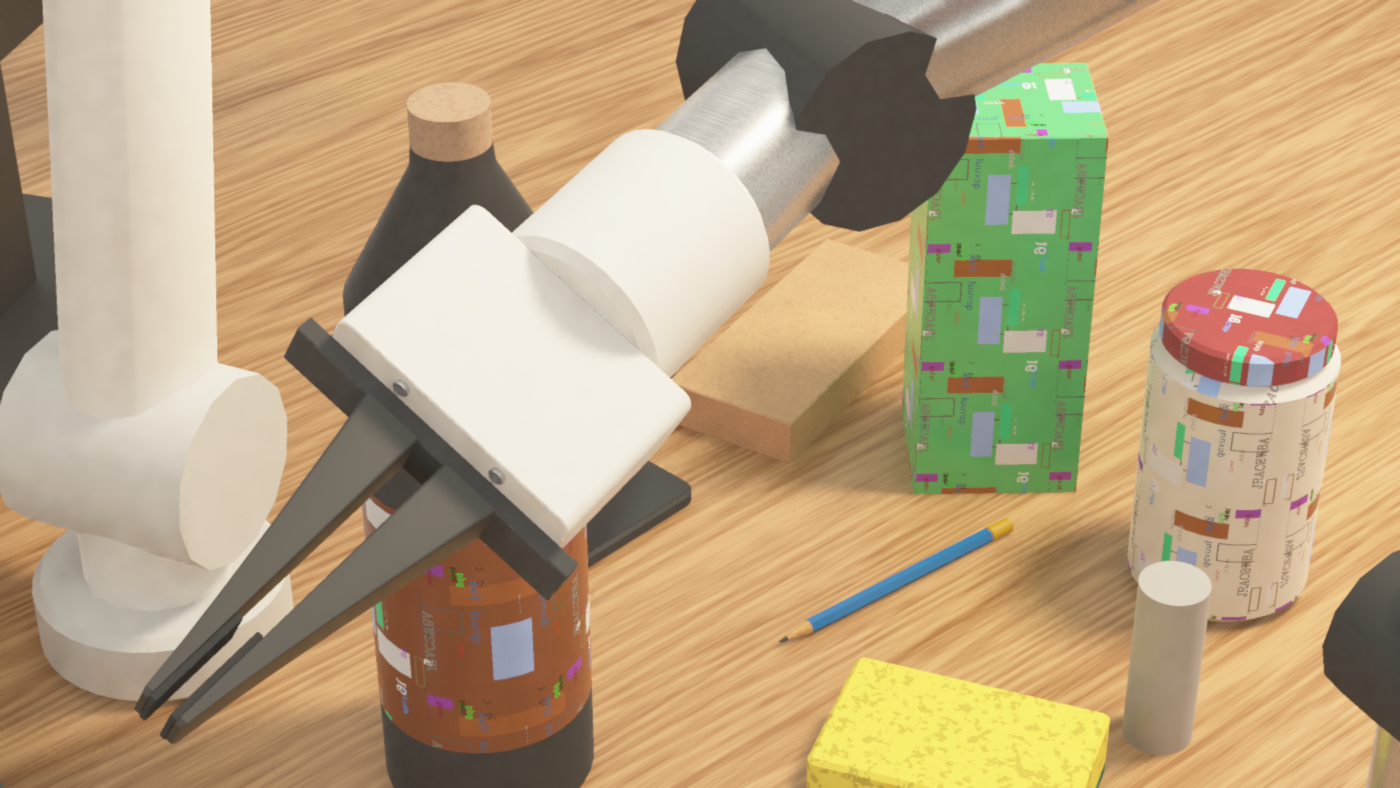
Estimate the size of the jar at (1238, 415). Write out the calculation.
Actual size ~ 15.7 cm
Opposite edges: (1216, 620), (1254, 270)
Apparent size = sqrt((1254 - 1216)**2 + (620 - 270)**2) = 352 px
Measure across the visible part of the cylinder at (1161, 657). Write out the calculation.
Actual size ~ 2.9 cm
Opposite edges: (1130, 654), (1201, 662)
Apparent size = sqrt((1201 - 1130)**2 + (662 - 654)**2) = 71 px
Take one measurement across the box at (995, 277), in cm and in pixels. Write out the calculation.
Actual size ~ 8.7 cm
Opposite edges: (908, 270), (1094, 287)
Apparent size = sqrt((1094 - 908)**2 + (287 - 270)**2) = 187 px
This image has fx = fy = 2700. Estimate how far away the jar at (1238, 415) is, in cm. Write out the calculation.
Depth = focal length * actual size / apparent size = 2700 * 15.7 / 352 = 120.4 cm
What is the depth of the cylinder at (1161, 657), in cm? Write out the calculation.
Depth = focal length * actual size / apparent size = 2700 * 2.9 / 71 = 110.3 cm
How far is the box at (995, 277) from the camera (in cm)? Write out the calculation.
Depth = focal length * actual size / apparent size = 2700 * 8.7 / 187 = 125.6 cm
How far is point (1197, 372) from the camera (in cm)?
114.5
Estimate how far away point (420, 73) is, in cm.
165.4
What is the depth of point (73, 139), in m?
1.07
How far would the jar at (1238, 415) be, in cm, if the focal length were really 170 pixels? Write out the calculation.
Depth = focal length * actual size / apparent size = 170 * 15.7 / 352 = 7.6 cm
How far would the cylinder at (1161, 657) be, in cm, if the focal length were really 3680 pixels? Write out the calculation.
Depth = focal length * actual size / apparent size = 3680 * 2.9 / 71 = 150.3 cm
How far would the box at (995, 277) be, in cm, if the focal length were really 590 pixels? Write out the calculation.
Depth = focal length * actual size / apparent size = 590 * 8.7 / 187 = 27.4 cm
